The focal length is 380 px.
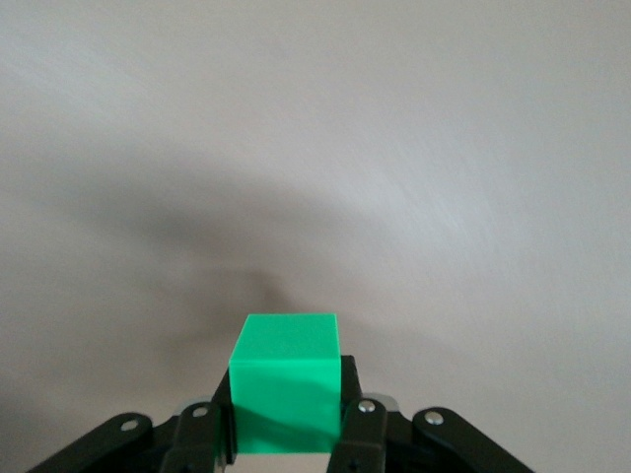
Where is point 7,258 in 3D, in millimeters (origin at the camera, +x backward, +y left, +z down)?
(-224, 184, 12)

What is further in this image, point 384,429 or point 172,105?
point 172,105

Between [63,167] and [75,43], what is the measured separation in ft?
0.23

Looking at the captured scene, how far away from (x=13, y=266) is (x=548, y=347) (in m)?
0.32

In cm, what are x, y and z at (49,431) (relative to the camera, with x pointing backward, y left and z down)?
(-23.5, 16.6, 12.0)

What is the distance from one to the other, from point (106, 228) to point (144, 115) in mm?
68

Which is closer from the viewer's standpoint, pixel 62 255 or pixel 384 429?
pixel 384 429

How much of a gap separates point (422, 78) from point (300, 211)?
9.9 cm

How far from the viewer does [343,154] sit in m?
0.21

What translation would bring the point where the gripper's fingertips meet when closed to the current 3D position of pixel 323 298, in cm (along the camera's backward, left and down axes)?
(-5.9, -1.4, -2.5)

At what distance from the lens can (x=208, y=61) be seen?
210mm

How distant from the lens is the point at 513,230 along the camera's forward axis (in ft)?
0.71

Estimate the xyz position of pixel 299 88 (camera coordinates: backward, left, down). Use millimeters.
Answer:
(-210, 10, -83)

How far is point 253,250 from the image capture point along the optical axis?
0.723ft

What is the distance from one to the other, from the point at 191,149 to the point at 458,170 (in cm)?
15.1

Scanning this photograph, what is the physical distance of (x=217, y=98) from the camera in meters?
0.21

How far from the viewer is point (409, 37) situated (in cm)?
20.6

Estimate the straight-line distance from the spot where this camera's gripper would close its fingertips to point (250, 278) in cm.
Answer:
7.4

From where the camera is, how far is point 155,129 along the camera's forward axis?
214mm

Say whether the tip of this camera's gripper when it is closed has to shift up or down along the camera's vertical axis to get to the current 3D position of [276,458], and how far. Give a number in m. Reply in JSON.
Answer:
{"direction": "down", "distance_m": 0.077}

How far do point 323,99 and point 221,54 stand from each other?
6.2 centimetres

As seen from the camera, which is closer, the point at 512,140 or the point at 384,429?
the point at 384,429

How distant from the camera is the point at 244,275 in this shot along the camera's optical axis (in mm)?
222

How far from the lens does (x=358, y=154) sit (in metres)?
0.21

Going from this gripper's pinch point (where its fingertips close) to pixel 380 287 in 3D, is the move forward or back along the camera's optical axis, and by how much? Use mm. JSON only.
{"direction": "forward", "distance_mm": 57}
